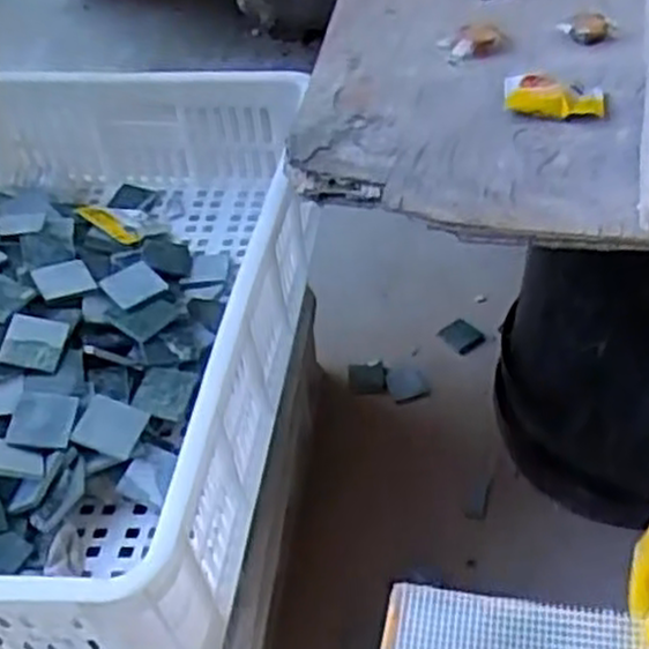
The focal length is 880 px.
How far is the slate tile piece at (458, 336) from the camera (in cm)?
129.4
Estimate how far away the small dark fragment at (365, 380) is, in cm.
122.0
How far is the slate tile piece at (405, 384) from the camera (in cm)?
118.9
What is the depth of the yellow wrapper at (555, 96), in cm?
79.5
